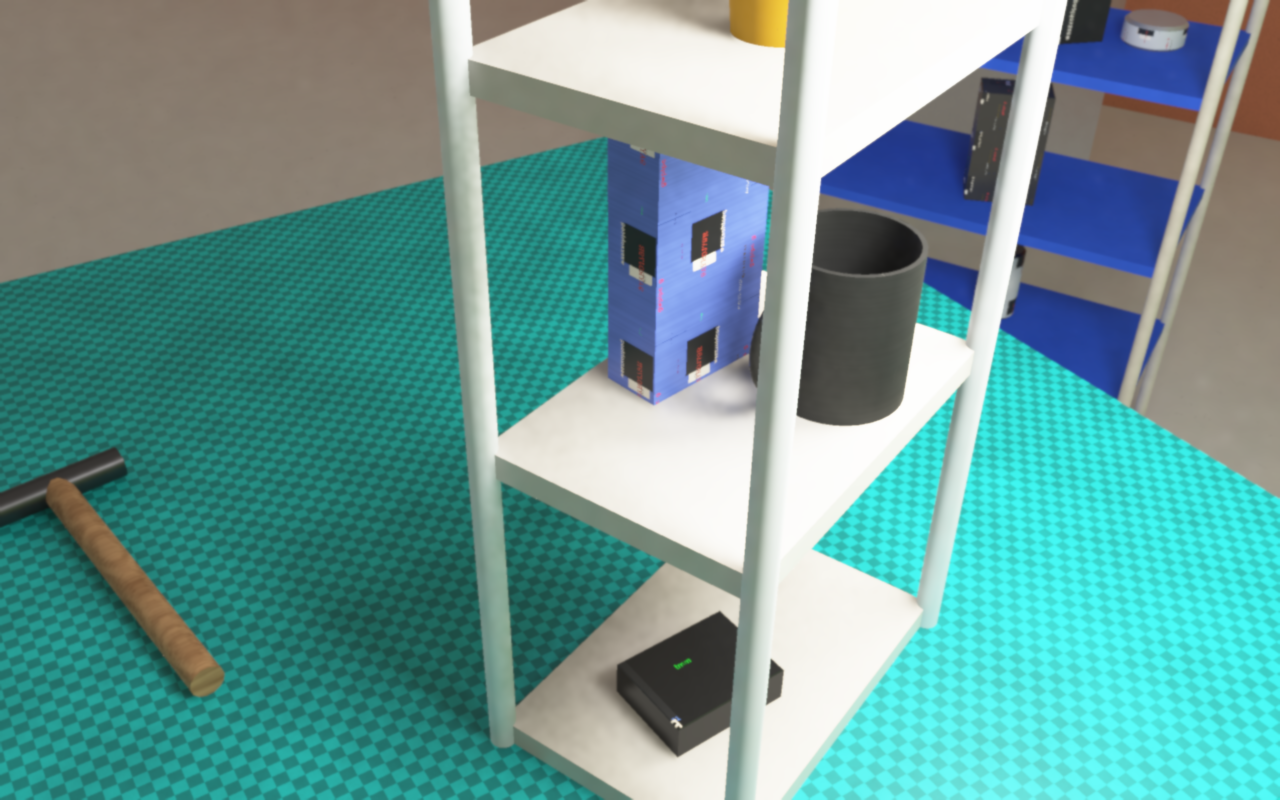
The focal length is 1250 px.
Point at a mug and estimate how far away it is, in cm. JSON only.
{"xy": [857, 317], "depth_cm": 68.4}
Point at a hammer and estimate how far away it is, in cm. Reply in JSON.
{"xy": [114, 559], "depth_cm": 94.7}
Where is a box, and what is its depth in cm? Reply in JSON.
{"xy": [679, 270], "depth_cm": 70.1}
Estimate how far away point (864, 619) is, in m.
0.92
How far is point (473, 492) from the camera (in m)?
0.71
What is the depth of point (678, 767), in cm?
80.5
